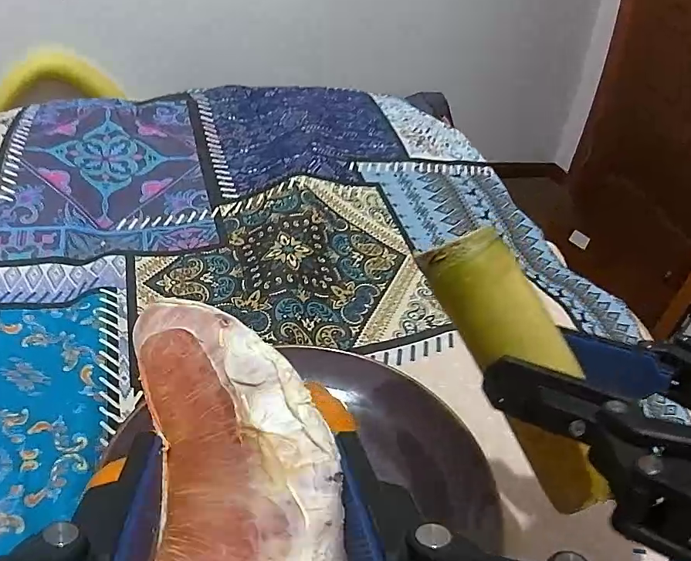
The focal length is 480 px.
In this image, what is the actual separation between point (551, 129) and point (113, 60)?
181.8 centimetres

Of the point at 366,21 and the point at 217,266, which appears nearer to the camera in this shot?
the point at 217,266

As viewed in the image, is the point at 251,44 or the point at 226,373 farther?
the point at 251,44

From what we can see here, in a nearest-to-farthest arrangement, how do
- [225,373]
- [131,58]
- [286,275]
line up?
[225,373], [286,275], [131,58]

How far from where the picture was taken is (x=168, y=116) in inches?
18.66

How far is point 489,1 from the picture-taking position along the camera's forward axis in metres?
1.394

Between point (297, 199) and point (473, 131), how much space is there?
5.146 feet

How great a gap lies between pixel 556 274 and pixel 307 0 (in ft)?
3.532

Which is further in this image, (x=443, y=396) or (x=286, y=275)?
(x=286, y=275)

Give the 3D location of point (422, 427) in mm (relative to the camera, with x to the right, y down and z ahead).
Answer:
(43, 76, 240)

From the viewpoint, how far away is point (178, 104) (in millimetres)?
493

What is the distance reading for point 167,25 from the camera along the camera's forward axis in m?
1.012

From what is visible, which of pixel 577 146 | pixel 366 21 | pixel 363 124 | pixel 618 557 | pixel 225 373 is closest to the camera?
pixel 225 373

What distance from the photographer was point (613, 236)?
186.5 cm

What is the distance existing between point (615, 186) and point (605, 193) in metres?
0.064

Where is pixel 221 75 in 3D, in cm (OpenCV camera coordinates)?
(-31.3, -56.5, 117.4)

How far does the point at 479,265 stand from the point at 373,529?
9.6 centimetres

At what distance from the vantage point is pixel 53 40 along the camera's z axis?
2.888ft

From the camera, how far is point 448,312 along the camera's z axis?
0.525 feet

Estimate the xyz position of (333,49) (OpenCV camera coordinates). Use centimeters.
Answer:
(-0.9, -67.7, 128.0)

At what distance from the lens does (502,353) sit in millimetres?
148

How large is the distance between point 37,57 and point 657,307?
85.87 inches

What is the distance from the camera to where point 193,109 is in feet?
1.608
